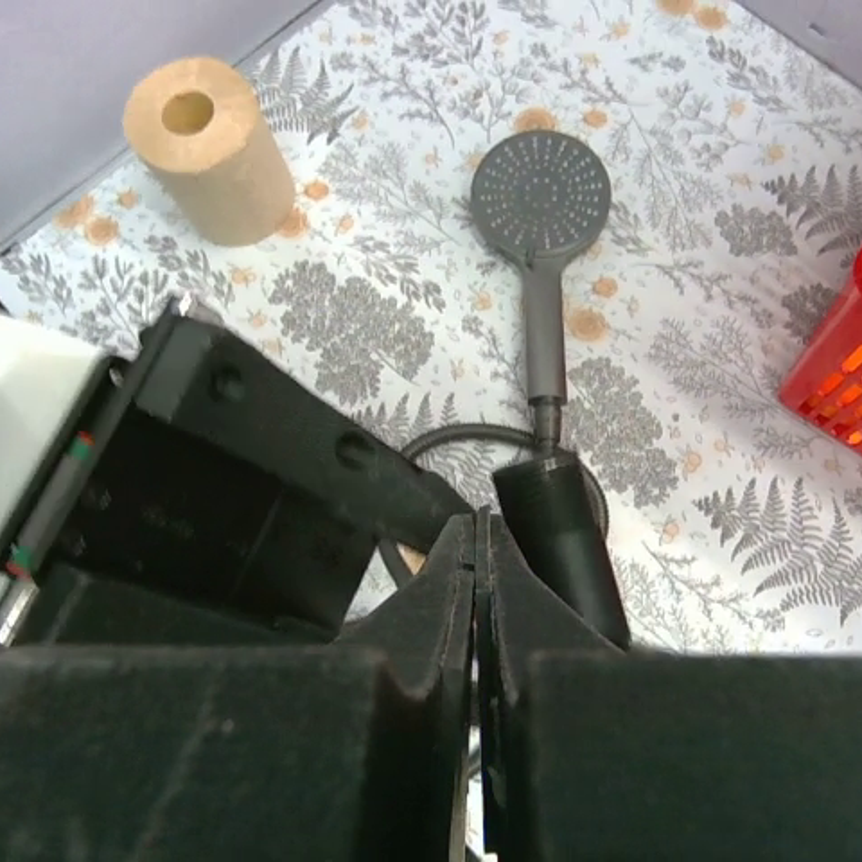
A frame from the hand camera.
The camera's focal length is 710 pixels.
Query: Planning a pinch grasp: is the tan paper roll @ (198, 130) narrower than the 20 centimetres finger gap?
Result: Yep
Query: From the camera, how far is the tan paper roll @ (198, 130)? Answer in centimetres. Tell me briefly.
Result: Seen from the camera, the tan paper roll @ (198, 130) lies at a depth of 55.9 centimetres.
